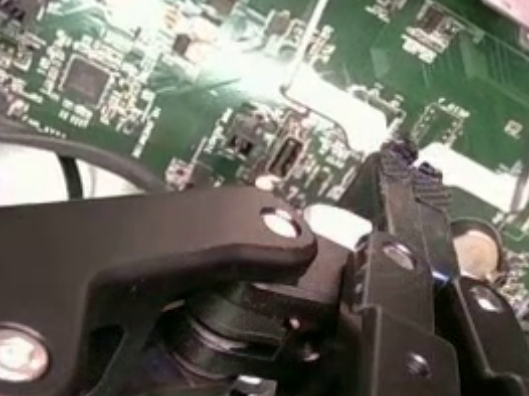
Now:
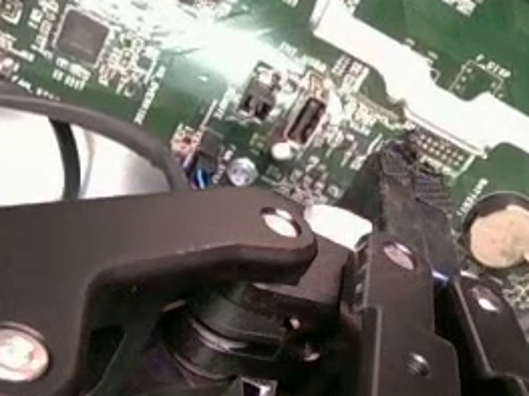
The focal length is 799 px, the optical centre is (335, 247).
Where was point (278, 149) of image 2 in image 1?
[261, 182]
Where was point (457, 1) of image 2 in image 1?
[419, 50]
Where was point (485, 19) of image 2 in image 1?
[445, 66]
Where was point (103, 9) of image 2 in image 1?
[104, 57]
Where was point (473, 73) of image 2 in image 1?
[436, 113]
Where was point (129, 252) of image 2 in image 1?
on the gripper
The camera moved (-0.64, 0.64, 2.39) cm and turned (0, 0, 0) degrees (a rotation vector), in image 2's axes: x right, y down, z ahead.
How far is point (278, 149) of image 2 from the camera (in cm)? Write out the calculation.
Match in image 1: (261, 182)
Lens distortion: small
Without the rotation = (261, 182) rotated by (0, 0, 0) degrees = (261, 182)
Shift in y = 182 − 149 = 33 px
Pixels from centre = 182 − 247 = -65 px
Depth = (focal length × move down − pixels from centre × move ahead) / shift = (799 × 0.64 − (-65) × 2.39) / 33 = (511.36 − (-155.35)) / 33 = 666.71 / 33 = 20.2 cm
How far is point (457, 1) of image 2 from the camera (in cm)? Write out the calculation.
Match in image 1: (419, 50)
Lens distortion: small
Without the rotation = (419, 50) rotated by (0, 0, 0) degrees = (419, 50)
Shift in y = 50 − 1 = 49 px
Pixels from centre = 50 − 247 = -197 px
Depth = (focal length × move down − pixels from centre × move ahead) / shift = (799 × 0.64 − (-197) × 2.39) / 49 = (511.36 − (-470.83)) / 49 = 982.19 / 49 = 20.0 cm
